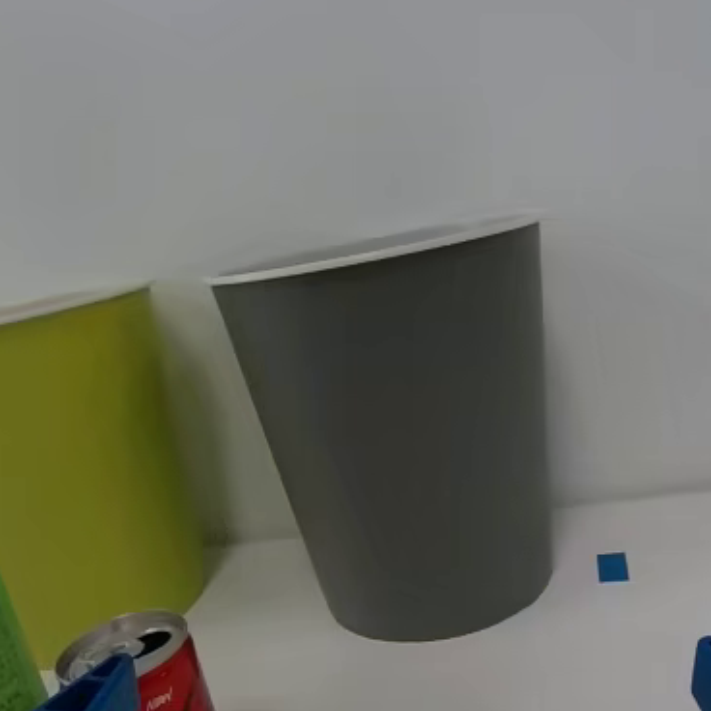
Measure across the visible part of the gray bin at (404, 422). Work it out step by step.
Real size ≈ 16.2 cm
Opposite edges: (279, 468), (543, 410)
Size in pixels = √((543 - 279)² + (468 - 410)²) = 270 px
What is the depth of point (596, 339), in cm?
56.2
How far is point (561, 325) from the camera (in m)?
0.56
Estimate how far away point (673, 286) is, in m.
0.54
